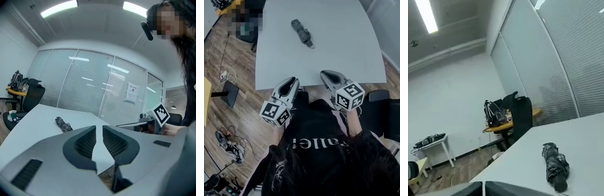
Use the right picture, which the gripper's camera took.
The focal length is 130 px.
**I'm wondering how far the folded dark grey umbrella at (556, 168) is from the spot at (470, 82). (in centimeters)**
About 303.1 cm apart.

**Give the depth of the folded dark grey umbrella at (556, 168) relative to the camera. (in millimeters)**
Its depth is about 346 mm.

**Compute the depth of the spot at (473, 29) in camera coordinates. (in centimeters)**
Roughly 317.1 cm from the viewpoint.

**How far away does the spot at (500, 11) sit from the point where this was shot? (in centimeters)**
I'd estimate 205.4 cm.

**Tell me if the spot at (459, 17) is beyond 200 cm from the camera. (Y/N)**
Y.

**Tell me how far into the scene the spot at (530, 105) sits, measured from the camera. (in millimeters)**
Its depth is about 1120 mm.

